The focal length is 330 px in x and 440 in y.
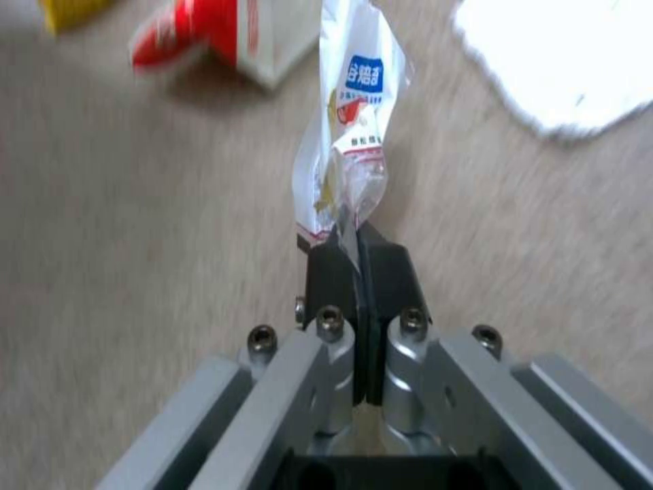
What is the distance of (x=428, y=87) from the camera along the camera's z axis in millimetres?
207

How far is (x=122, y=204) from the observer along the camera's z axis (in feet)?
0.561

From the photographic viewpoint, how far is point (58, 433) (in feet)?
0.416

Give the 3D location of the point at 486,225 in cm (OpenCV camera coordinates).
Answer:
(8.0, -0.8, 16.6)

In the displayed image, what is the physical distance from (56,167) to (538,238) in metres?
0.256

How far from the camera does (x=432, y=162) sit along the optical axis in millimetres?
183

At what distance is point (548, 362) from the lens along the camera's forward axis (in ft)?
0.245

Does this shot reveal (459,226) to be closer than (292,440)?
No

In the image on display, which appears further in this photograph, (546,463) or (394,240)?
(394,240)

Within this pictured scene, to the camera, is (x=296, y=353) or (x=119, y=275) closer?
(x=296, y=353)

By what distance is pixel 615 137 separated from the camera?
189mm

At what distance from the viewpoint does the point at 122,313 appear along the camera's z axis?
147 mm

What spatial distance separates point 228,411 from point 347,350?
0.034m

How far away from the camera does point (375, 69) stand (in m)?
0.142

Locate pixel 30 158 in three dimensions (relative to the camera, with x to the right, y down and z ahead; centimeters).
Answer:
(-16.7, -3.8, 18.6)

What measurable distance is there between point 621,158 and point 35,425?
0.969 ft

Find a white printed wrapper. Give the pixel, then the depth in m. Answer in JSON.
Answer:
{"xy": [347, 136], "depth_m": 0.140}

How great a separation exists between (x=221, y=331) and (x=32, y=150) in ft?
0.487
